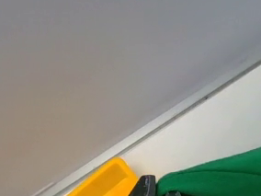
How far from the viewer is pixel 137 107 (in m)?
0.702

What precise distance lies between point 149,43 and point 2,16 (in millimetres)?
229

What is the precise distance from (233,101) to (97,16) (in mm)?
319

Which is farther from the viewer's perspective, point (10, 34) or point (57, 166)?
point (57, 166)

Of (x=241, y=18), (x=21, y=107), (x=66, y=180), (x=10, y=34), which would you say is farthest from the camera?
(x=66, y=180)

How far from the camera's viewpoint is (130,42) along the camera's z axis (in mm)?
592

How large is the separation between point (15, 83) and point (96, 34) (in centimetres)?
13.8

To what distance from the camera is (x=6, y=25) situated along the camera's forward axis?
19.26 inches

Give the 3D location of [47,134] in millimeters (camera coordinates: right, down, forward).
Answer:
(-144, 65, 647)

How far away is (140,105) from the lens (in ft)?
2.310

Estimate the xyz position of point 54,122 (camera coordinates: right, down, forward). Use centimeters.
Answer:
(-12.8, 4.4, 63.6)

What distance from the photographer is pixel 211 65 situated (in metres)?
0.718

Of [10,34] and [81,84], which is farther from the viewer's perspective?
[81,84]

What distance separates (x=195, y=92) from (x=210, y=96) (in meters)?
0.032

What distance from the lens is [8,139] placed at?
0.616 metres

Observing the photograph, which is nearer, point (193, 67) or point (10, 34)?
point (10, 34)

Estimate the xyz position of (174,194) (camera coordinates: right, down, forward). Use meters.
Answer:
(0.015, 0.033, 0.119)

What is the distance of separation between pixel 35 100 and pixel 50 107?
0.031m

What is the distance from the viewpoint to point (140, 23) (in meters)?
0.576

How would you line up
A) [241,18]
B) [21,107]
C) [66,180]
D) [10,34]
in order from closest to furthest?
1. [10,34]
2. [21,107]
3. [241,18]
4. [66,180]

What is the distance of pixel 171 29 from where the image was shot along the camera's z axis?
611 millimetres

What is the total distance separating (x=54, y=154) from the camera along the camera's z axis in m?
0.688

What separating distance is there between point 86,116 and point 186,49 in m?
0.216
